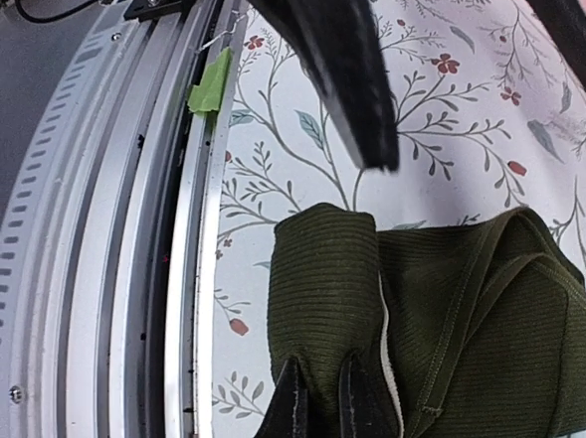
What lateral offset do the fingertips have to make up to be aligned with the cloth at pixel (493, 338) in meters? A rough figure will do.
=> 0.07 to the right
